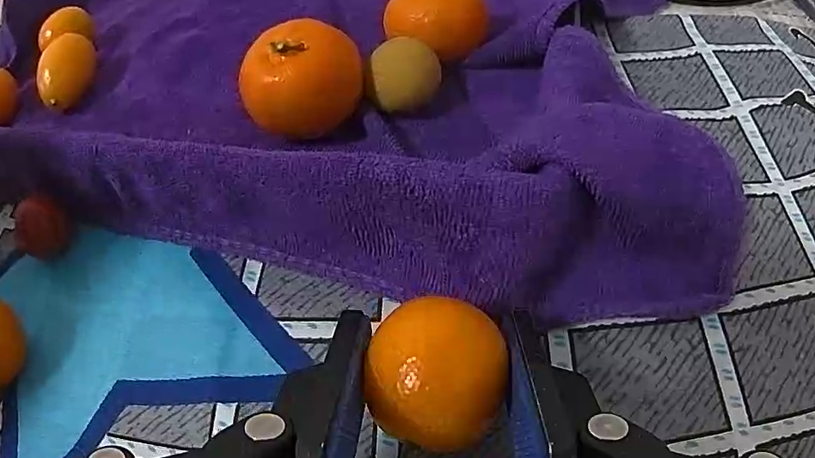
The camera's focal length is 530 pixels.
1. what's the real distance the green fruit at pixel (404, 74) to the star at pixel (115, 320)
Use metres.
0.123 m.
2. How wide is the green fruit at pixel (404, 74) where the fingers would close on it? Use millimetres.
25 mm.
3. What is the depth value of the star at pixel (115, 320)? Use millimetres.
139 mm.
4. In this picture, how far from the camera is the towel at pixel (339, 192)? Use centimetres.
12.6 cm.
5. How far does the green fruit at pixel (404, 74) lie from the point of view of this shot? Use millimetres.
171 mm.
